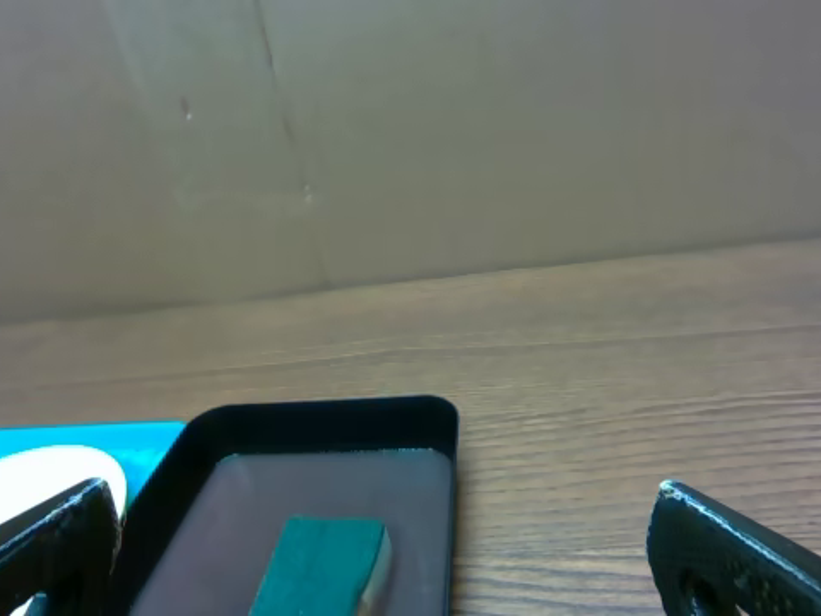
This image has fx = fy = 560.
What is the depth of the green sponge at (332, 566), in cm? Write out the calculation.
True size ≈ 6.0 cm
Edges: (269, 566), (389, 566)
Size in pixels = 389 - 269 = 120 px
Distance from the camera = focal length × true size / size in pixels = 560 × 6.0 / 120 = 28.0 cm
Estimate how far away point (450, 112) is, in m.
0.544
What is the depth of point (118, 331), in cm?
66.1
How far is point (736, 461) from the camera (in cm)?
32.1
